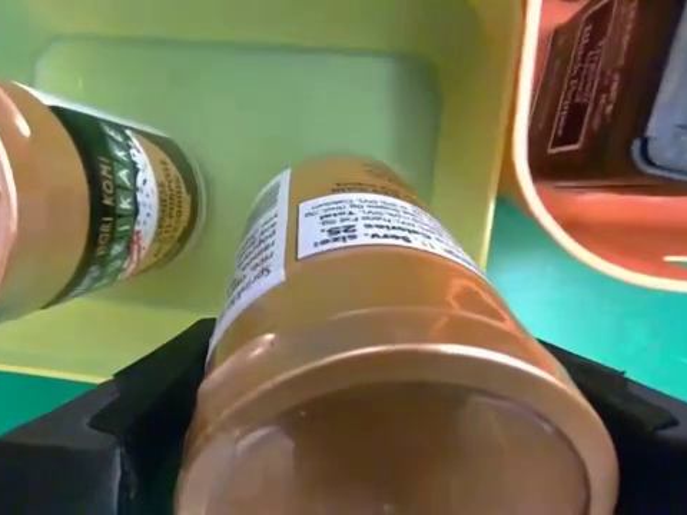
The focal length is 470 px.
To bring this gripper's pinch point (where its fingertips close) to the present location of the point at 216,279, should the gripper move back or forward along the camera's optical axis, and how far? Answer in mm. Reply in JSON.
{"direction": "forward", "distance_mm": 88}

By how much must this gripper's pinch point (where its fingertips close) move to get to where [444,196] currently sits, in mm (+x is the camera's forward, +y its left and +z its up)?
(74, -37, 43)

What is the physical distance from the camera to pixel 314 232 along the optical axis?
0.086 meters

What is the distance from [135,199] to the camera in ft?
0.411

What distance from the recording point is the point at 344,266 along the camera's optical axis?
72mm

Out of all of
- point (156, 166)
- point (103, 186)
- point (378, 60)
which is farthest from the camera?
point (378, 60)

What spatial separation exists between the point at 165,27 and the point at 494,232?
0.157m

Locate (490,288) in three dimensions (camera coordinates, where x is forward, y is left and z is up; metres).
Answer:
(0.081, -0.025, -0.005)

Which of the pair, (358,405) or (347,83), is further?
(347,83)

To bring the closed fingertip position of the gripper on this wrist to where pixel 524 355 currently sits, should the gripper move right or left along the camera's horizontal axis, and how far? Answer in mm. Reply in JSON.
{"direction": "right", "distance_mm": 20}

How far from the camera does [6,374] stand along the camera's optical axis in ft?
0.694

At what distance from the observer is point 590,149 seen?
0.122m

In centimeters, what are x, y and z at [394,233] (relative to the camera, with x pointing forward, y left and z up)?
(8.2, -0.9, 0.4)

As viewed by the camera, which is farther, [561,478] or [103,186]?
[103,186]

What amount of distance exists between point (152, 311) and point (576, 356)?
16.9cm

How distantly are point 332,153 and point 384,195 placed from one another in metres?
0.089

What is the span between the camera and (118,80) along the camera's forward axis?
0.189 meters

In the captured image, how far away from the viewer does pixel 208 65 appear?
18.7 centimetres

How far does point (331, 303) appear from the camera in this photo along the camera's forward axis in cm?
6.5

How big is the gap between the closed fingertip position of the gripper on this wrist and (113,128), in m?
0.089

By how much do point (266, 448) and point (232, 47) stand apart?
172mm

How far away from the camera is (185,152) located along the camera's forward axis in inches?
7.47

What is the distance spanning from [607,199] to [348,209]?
0.134 m

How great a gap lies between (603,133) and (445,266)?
6.8 centimetres

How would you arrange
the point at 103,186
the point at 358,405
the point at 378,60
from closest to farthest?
the point at 358,405, the point at 103,186, the point at 378,60

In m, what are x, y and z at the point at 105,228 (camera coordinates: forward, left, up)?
(0.110, 0.059, 0.007)

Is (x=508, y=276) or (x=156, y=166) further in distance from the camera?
(x=508, y=276)
